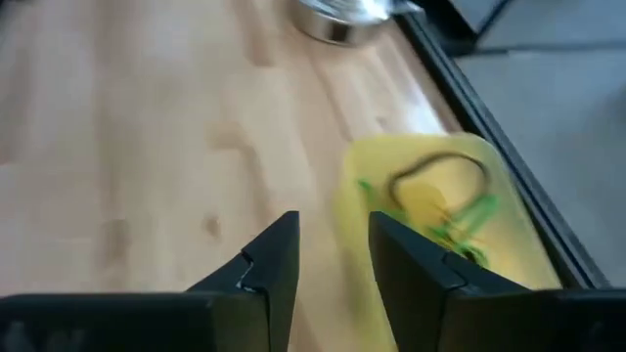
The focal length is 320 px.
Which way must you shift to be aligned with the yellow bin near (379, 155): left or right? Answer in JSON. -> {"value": "right"}
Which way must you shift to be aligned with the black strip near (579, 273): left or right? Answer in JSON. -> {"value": "right"}
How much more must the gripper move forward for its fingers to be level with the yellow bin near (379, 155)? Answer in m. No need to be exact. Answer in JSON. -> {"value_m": 0.14}
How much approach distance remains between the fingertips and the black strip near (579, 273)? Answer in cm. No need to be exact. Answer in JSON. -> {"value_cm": 13}
